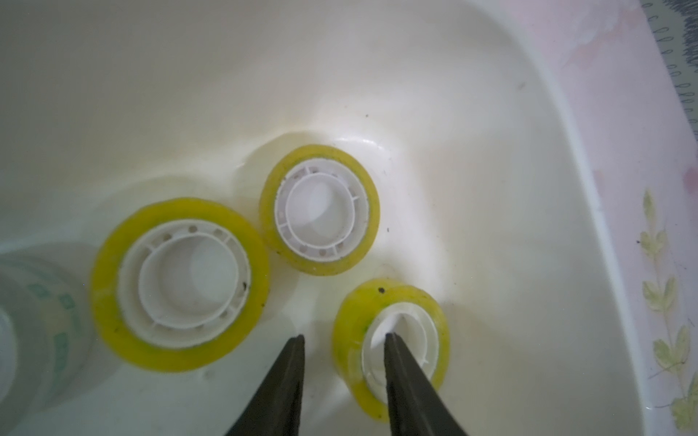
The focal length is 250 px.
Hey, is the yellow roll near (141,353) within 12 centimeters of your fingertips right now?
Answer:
yes
